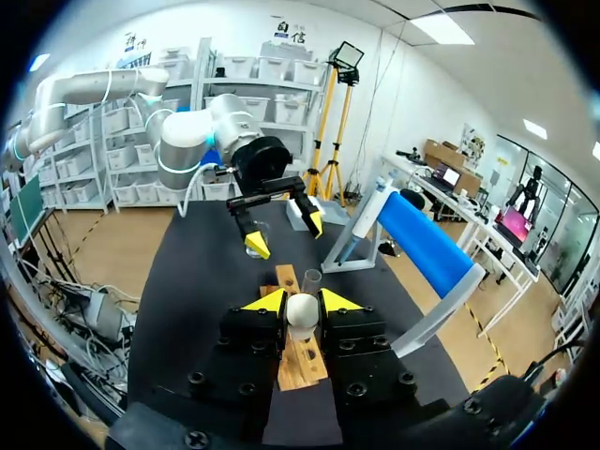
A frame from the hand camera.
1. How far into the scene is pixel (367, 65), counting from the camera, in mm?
1879 mm.
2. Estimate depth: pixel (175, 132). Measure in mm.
276 mm.
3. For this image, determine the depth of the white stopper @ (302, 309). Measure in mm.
90 mm.
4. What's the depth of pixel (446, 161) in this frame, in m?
2.610 m.
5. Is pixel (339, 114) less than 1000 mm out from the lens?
No.
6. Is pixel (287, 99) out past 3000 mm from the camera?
No.
